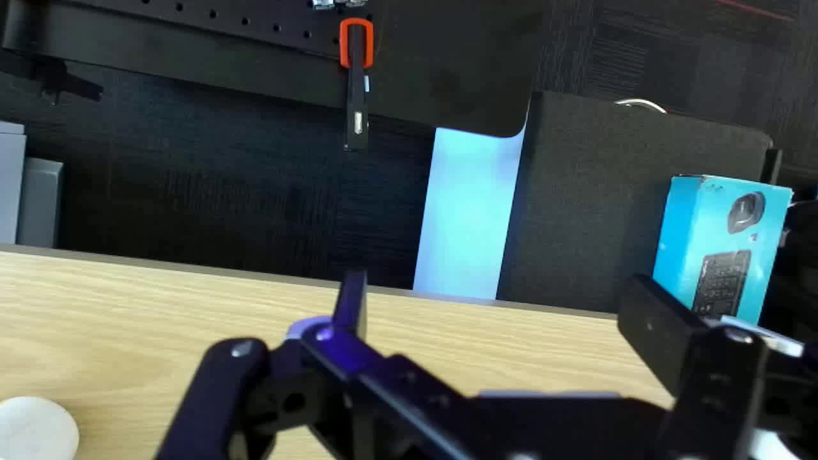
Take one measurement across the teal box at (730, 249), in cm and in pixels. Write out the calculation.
Physical span ≈ 17.3 cm
Endpoints: (660, 236), (774, 257)
Span in the image = sqrt((774 - 660)^2 + (257 - 236)^2) = 116 px
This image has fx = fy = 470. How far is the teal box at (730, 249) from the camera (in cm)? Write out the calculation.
Depth = focal length * physical span / span in the image = 470 * 17.3 / 116 = 70.1 cm
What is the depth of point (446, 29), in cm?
42.2
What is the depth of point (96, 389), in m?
0.40
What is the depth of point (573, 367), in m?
0.48
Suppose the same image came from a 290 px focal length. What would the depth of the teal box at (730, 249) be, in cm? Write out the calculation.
Depth = focal length * physical span / span in the image = 290 * 17.3 / 116 = 43.2 cm
